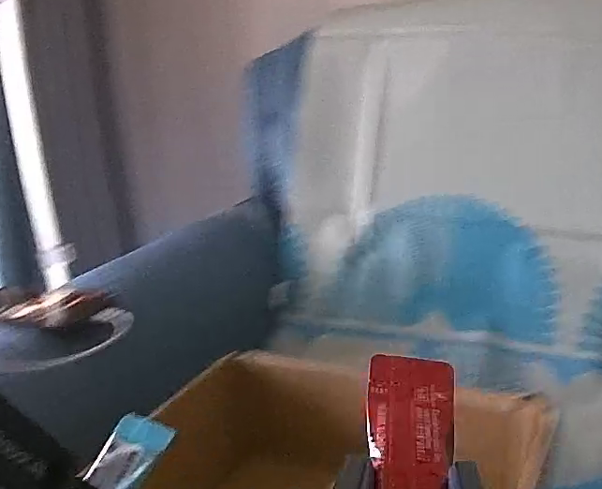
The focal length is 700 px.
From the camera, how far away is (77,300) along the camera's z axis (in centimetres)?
65.5

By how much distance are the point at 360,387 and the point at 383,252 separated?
272 mm

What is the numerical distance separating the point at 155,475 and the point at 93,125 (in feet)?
2.728

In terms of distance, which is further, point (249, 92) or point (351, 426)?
point (249, 92)

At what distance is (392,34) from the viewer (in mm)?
809

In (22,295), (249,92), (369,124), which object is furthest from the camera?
(249,92)

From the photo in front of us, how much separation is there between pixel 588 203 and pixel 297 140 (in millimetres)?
357

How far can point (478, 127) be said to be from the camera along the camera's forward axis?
754mm

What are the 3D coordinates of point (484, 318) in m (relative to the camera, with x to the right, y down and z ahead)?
(0.196, 0.078, 0.730)

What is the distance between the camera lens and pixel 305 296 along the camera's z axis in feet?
2.726

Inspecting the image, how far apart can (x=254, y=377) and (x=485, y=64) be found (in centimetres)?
43.0

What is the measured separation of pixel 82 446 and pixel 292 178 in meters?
0.426

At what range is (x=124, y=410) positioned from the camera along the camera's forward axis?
611 millimetres

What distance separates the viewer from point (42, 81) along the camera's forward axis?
3.551 feet

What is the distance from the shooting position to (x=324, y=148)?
84.3 centimetres

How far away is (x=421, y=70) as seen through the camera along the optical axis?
78.9 centimetres

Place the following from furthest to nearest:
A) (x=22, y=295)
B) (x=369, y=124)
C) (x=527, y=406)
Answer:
(x=369, y=124) → (x=22, y=295) → (x=527, y=406)

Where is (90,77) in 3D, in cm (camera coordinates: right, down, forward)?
(-37.8, -29.7, 118.0)

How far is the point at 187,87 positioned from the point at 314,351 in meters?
0.587

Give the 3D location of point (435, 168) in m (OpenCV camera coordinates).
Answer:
(0.150, -0.087, 0.777)

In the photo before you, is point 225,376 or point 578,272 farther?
point 578,272

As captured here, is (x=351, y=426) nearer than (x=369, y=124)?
Yes

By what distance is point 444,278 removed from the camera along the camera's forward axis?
0.759m
